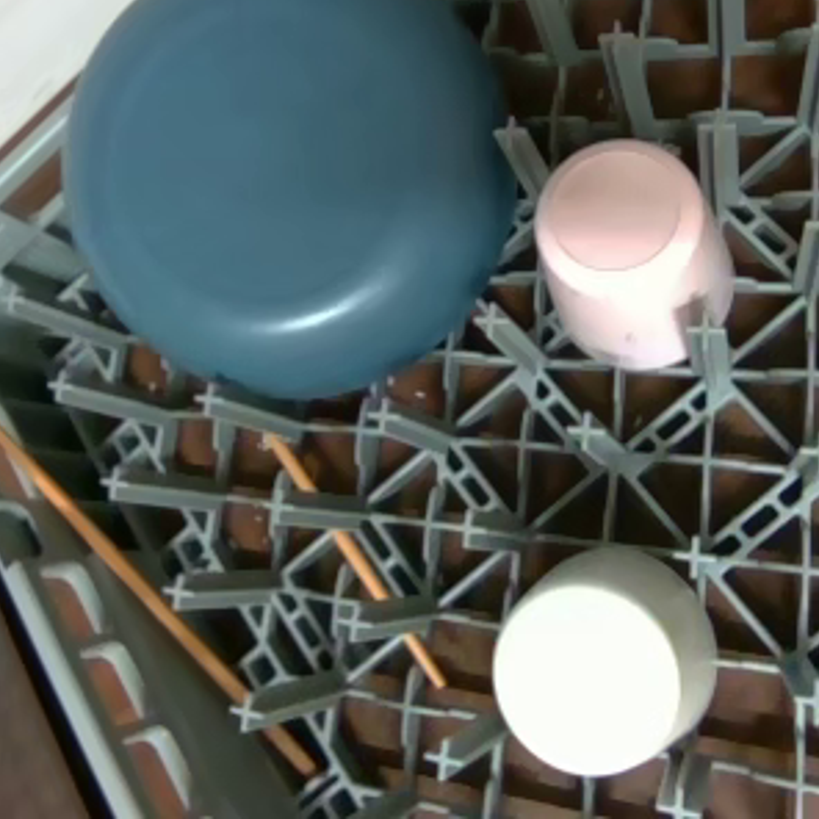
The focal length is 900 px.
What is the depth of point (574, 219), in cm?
30.8
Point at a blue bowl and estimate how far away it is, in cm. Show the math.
Pixel: (289, 178)
Edges: (77, 102), (508, 234)
Apparent size = √((508 - 77)² + (234 - 102)²) = 451 px
Actual size ≈ 18.4 cm
Depth = focal length · actual size / apparent size = 900 · 18.4 / 451 = 36.7 cm
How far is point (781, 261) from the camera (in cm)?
37.2
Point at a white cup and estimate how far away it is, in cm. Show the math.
Pixel: (607, 640)
Edges: (531, 591), (678, 738)
Apparent size = √((678 - 531)² + (738 - 591)²) = 208 px
Actual size ≈ 6.0 cm
Depth = focal length · actual size / apparent size = 900 · 6.0 / 208 = 26.0 cm
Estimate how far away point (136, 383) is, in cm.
47.1
